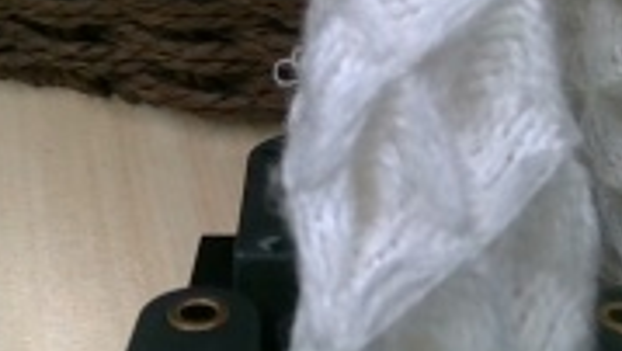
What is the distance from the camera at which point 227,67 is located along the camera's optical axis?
0.133 metres

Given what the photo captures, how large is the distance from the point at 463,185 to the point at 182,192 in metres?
0.098

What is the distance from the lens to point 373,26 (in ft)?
0.198

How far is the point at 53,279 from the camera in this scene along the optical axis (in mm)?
141

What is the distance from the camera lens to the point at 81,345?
0.134 meters

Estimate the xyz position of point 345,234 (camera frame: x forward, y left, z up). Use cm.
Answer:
(6.1, -0.3, -0.5)

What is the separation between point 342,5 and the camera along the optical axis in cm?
6.2

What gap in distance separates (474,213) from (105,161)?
0.111 meters

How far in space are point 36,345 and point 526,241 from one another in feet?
0.336

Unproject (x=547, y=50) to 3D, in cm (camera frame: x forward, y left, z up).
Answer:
(6.1, -1.9, 1.0)

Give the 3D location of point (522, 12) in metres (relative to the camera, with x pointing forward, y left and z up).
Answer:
(0.060, -0.017, 0.013)

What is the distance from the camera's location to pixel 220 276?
3.80 inches

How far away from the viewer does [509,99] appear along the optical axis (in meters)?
0.060

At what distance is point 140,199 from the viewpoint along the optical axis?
0.490ft

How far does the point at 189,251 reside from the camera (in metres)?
0.142

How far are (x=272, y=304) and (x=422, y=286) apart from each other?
3.3 centimetres
